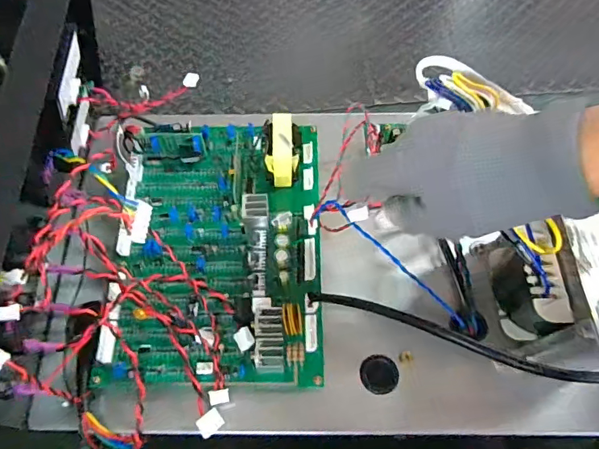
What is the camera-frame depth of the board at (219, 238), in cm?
37.4
